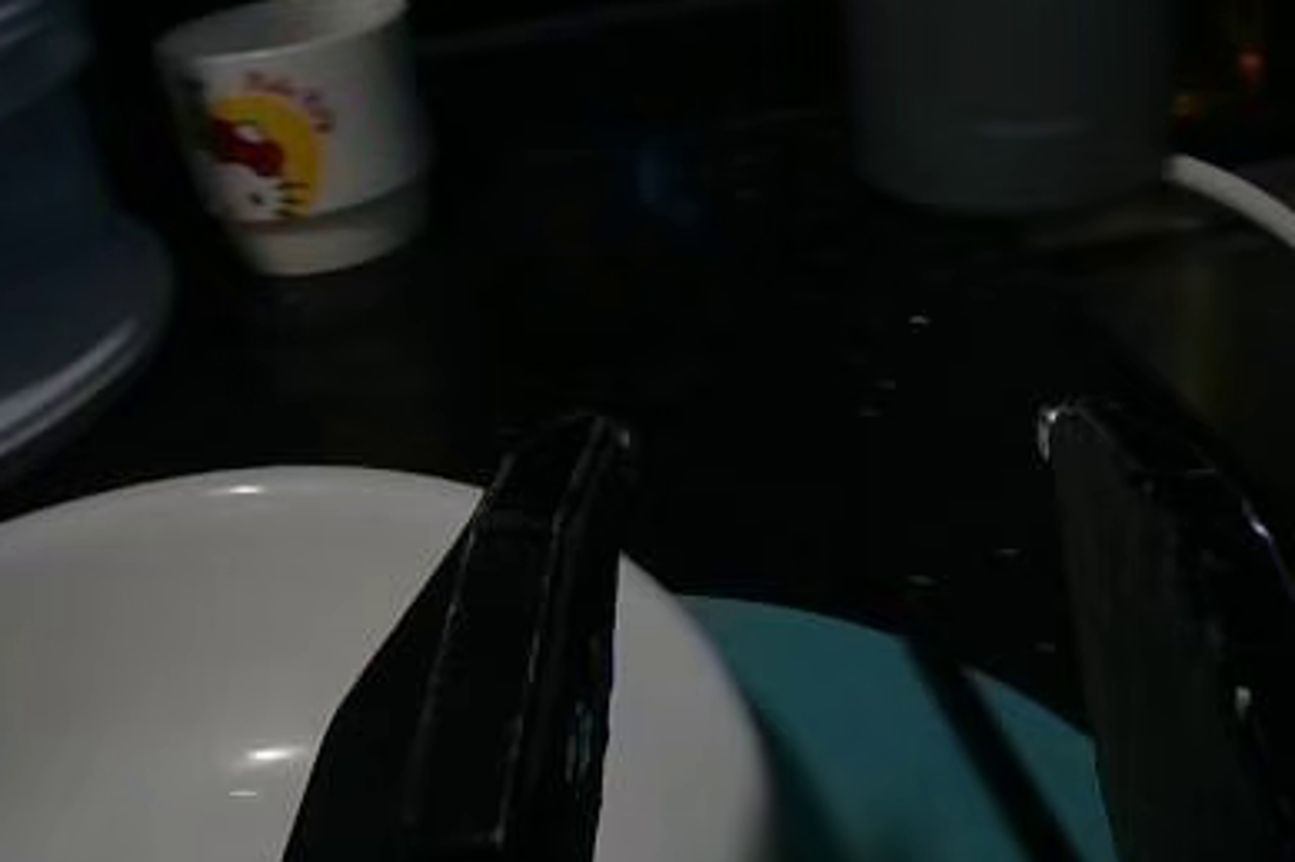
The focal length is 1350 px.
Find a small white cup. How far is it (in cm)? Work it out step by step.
Pixel: (294, 98)
Edges: (189, 158), (417, 110)
Span in the image = sqrt((417 - 189)^2 + (158 - 110)^2) = 233 px
Real span ≈ 7.7 cm
Depth = focal length * real span / span in the image = 1350 * 7.7 / 233 = 44.6 cm
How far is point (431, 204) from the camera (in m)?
0.516
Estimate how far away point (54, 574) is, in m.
0.217
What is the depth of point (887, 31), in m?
0.443
